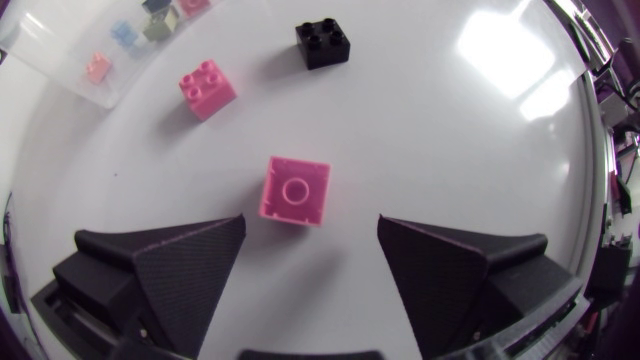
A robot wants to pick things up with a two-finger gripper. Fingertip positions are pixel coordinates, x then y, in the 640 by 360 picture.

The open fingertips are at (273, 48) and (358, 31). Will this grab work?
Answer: Yes

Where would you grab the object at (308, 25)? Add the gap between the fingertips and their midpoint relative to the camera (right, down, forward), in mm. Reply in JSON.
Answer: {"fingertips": [[287, 56], [355, 41]], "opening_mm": 55, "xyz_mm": [9, -87, 155]}

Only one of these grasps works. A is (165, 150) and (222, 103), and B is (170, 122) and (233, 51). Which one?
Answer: B

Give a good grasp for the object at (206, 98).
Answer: [[181, 114], [238, 71]]

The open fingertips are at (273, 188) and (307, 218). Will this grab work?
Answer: No

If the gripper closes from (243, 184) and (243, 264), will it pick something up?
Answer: No

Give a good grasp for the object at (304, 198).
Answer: [[252, 187], [346, 202]]

